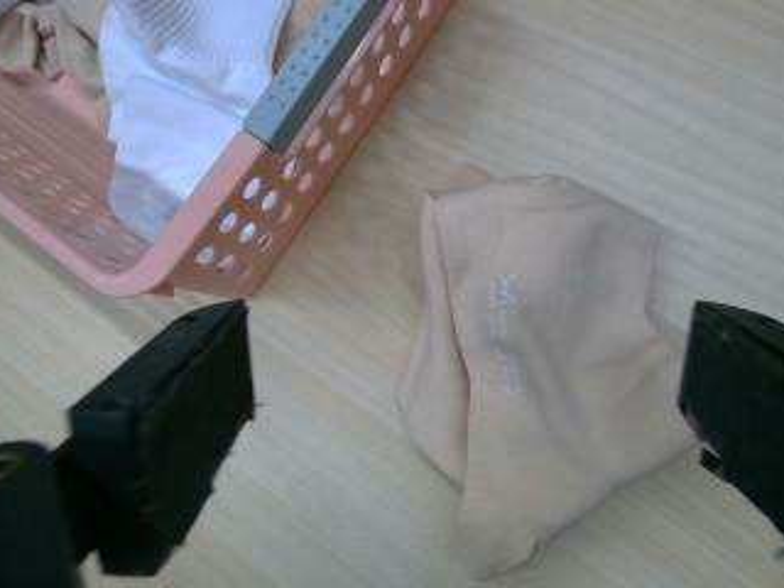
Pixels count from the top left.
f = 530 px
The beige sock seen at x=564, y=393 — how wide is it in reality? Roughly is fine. 11 cm
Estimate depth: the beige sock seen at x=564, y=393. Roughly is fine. 21 cm
